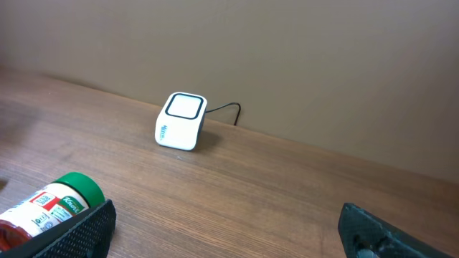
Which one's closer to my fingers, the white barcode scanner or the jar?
It would be the jar.

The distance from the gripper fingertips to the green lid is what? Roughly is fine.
10 in from the fingertips.

